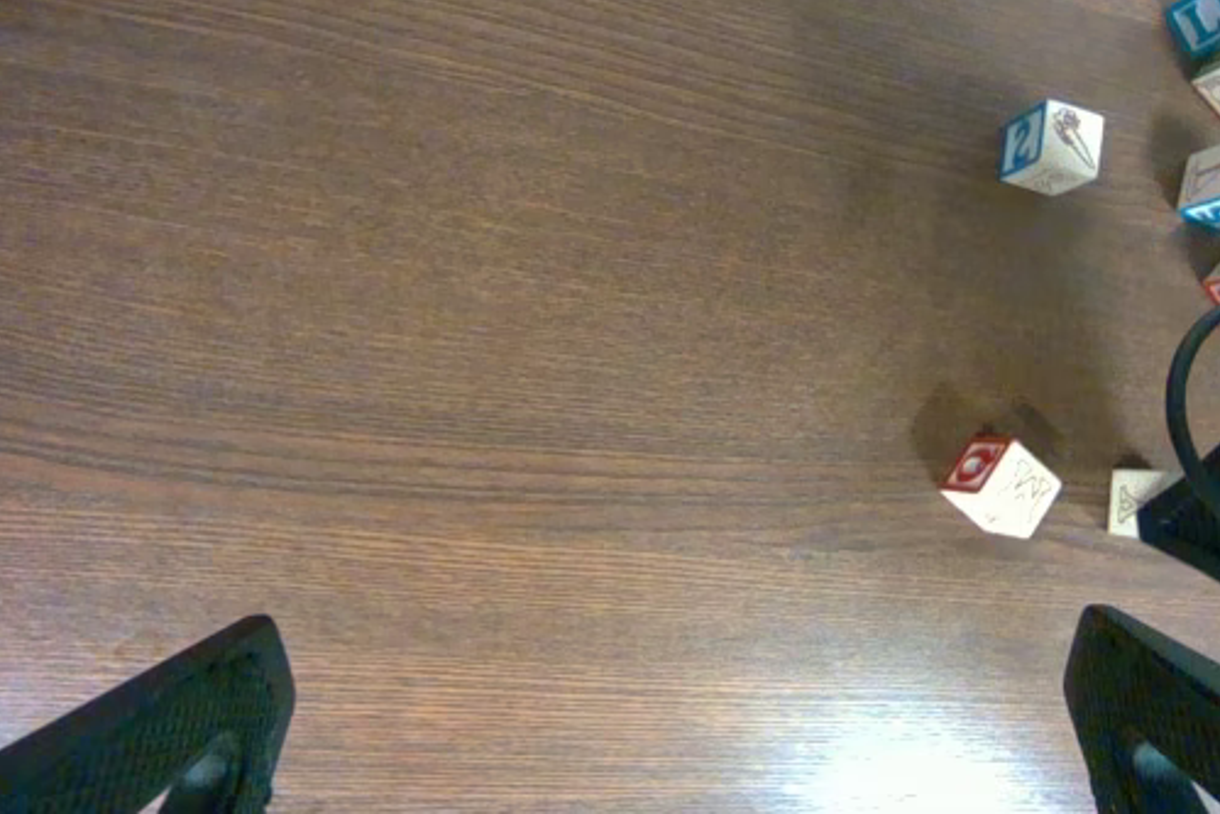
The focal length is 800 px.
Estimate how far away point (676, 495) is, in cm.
32.2
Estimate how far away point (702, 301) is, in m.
0.331
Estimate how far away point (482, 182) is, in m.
0.312
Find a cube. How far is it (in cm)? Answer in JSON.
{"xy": [1050, 165], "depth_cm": 34.8}
